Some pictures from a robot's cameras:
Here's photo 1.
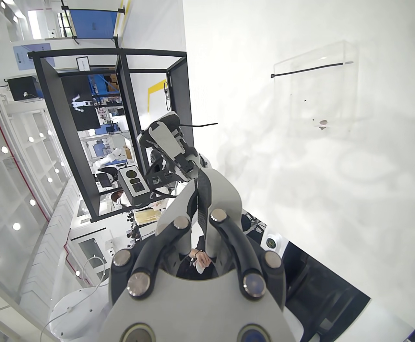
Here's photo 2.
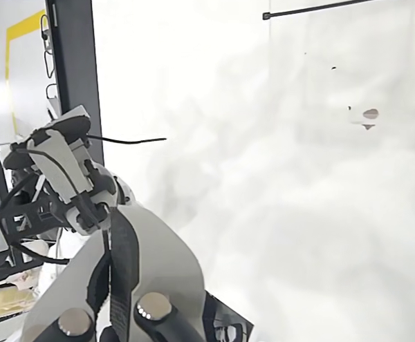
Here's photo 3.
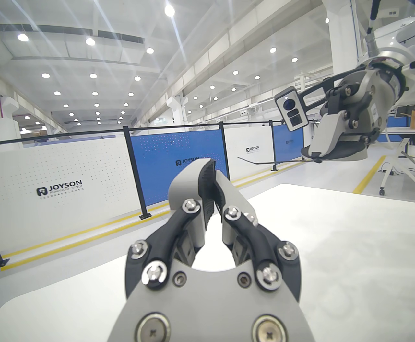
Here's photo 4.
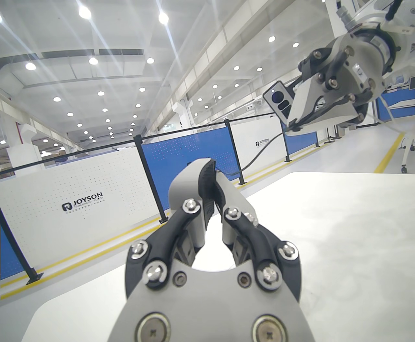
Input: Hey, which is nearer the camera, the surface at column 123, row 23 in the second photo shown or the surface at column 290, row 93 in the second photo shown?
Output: The surface at column 290, row 93 in the second photo shown
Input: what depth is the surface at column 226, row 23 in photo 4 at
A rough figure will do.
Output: 13 feet
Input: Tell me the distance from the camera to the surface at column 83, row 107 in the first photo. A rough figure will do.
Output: 9 feet
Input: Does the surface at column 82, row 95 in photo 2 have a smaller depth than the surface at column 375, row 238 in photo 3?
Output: No
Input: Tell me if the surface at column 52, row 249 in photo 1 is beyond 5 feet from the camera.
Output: Yes
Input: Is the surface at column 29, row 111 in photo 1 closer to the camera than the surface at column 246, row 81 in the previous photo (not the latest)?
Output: Yes
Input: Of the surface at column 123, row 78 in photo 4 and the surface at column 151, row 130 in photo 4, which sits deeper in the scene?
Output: The surface at column 151, row 130 in photo 4
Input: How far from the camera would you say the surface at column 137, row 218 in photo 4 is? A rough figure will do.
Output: 6 feet
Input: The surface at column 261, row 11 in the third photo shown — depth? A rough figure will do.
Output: 11 feet
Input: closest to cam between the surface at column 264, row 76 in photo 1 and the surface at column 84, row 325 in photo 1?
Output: The surface at column 264, row 76 in photo 1
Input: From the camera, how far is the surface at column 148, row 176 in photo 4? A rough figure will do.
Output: 7 feet
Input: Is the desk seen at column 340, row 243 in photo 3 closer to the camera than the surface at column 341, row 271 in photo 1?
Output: No
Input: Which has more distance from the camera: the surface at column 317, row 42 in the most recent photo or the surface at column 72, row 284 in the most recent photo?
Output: The surface at column 317, row 42 in the most recent photo
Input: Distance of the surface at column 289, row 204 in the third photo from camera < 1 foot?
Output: No
